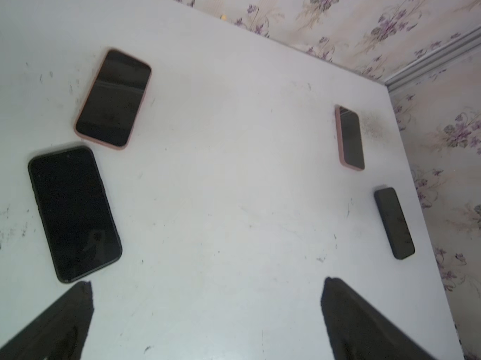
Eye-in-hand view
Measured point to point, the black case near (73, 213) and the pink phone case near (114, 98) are 164 millimeters apart.
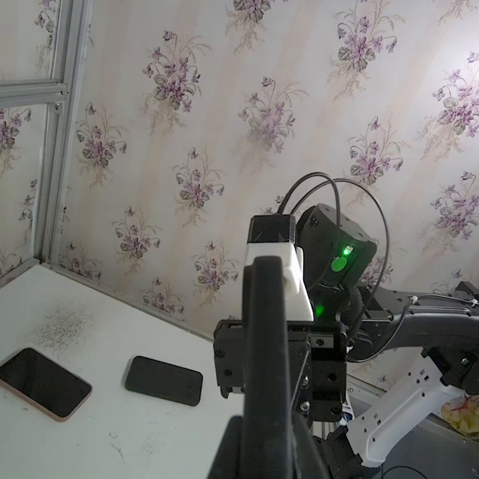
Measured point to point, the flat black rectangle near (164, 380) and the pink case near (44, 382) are 209 millimeters apart.
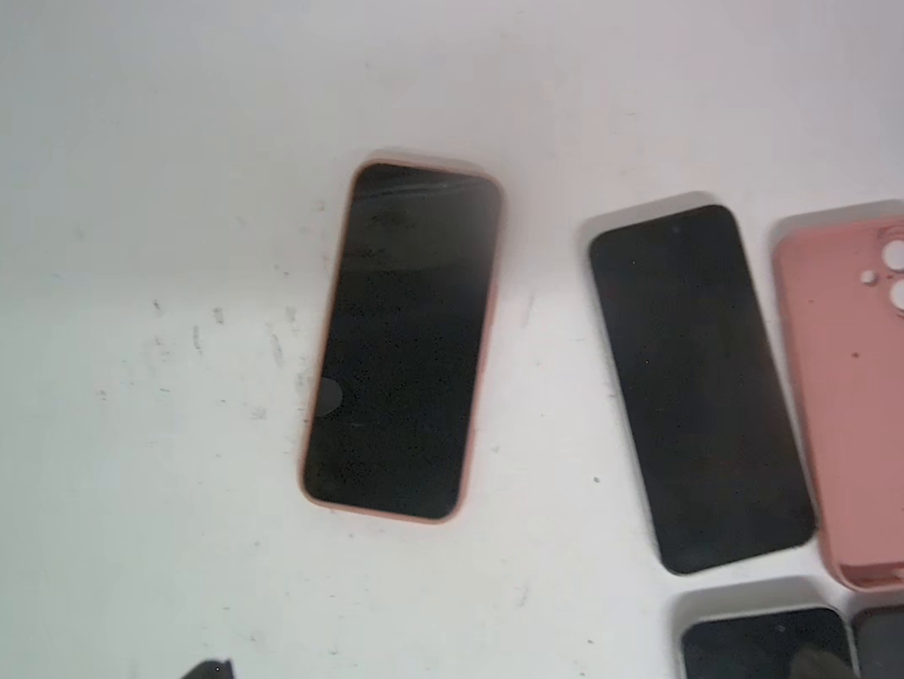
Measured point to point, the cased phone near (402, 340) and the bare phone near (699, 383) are 133 millimeters apart.
